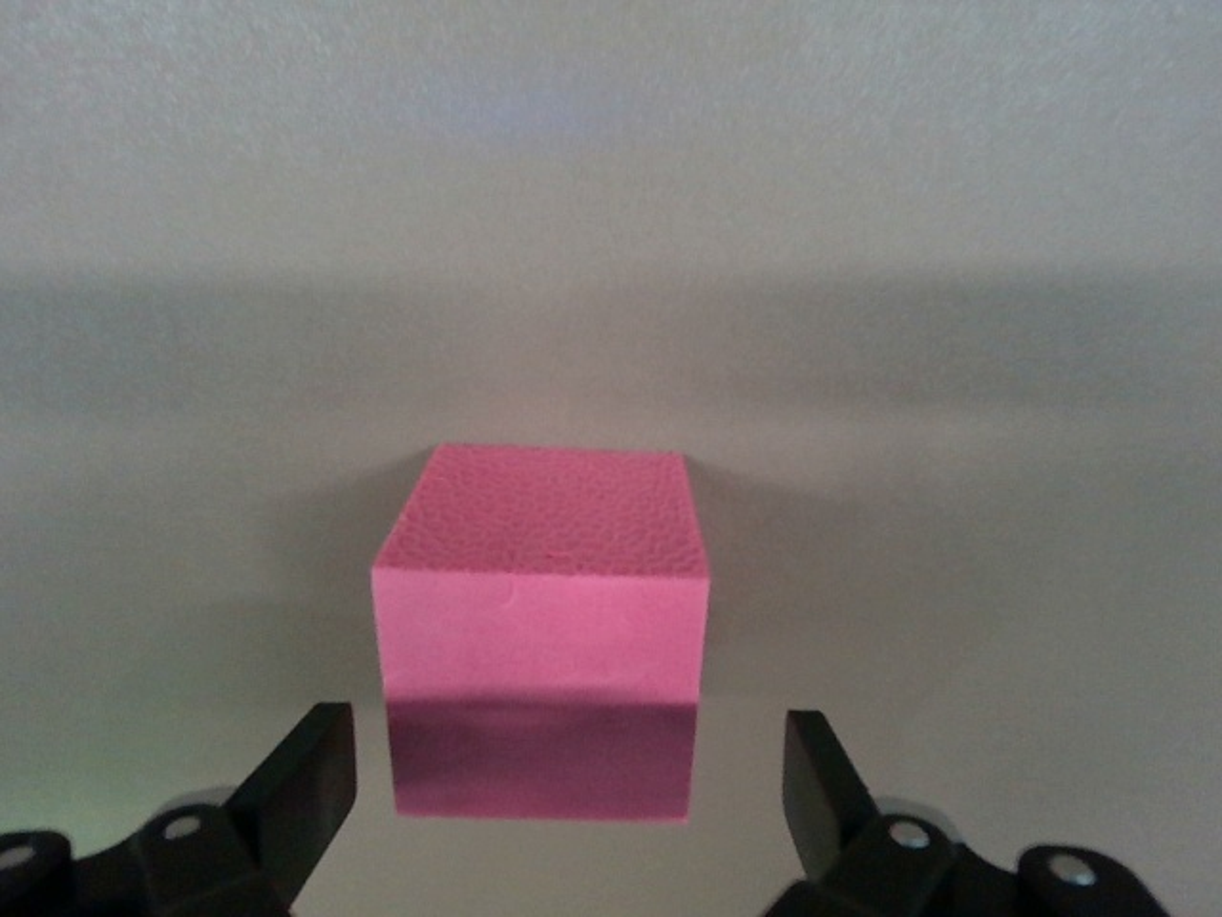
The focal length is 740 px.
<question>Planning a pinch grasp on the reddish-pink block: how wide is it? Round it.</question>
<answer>6 centimeters</answer>
